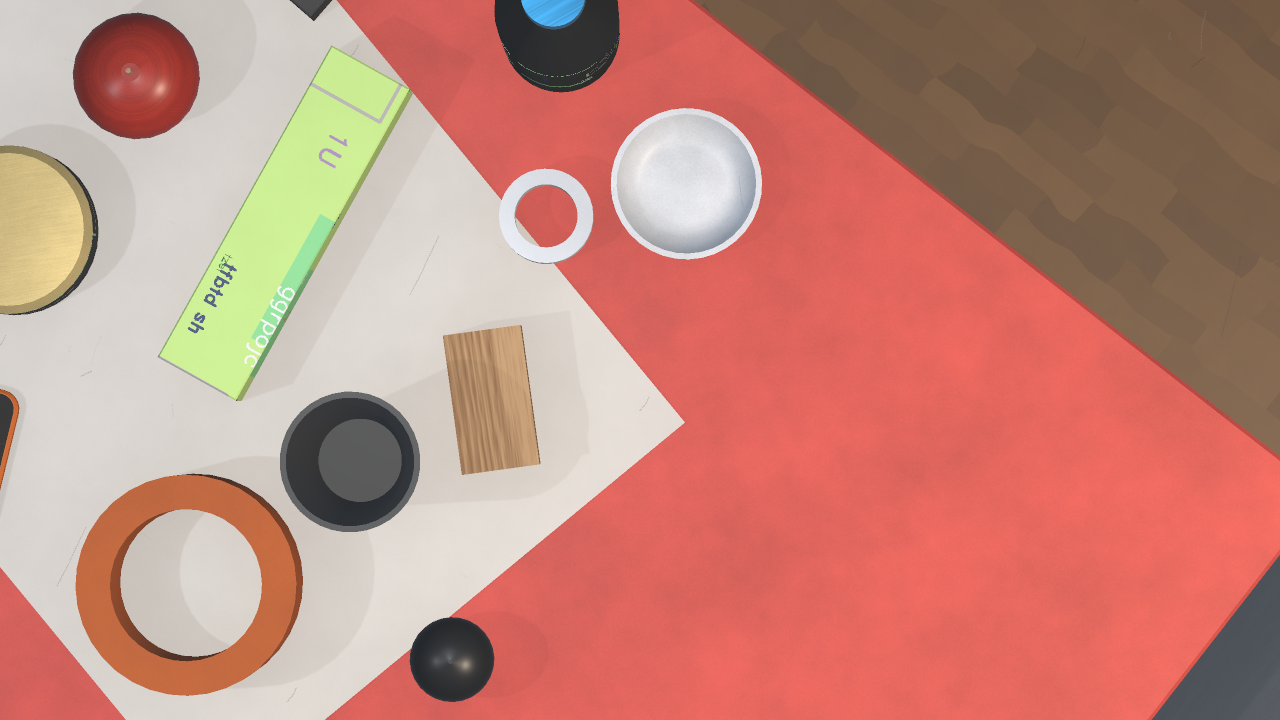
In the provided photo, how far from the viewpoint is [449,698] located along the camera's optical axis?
7.976ft

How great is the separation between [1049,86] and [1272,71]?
151mm

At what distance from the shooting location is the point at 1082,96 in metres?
3.264

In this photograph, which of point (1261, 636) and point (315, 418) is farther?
point (1261, 636)

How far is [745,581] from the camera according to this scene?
97.01 inches

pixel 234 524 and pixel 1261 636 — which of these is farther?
pixel 1261 636

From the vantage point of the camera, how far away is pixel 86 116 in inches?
97.07

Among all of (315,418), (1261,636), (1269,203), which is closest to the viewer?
(315,418)

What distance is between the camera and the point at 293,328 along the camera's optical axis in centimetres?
246.4

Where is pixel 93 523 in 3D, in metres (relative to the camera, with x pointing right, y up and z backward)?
(-0.279, -0.083, -2.463)

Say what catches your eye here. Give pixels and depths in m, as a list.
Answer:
- box [285,224]: 2.427 m
- block [491,399]: 2.436 m

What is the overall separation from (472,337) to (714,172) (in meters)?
0.151

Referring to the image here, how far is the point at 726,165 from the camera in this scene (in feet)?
8.079

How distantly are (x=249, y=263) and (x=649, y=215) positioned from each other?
0.675 feet

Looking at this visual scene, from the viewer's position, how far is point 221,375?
242.6 centimetres

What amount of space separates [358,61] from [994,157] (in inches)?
36.14

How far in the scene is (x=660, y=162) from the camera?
2462 millimetres

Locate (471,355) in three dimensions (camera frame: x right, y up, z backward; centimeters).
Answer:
(-8.5, 0.2, -243.6)
